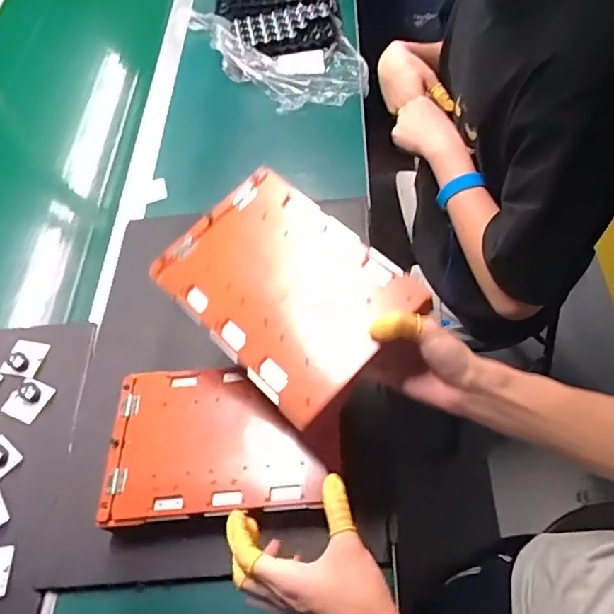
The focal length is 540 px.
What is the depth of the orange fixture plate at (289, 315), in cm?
53.1
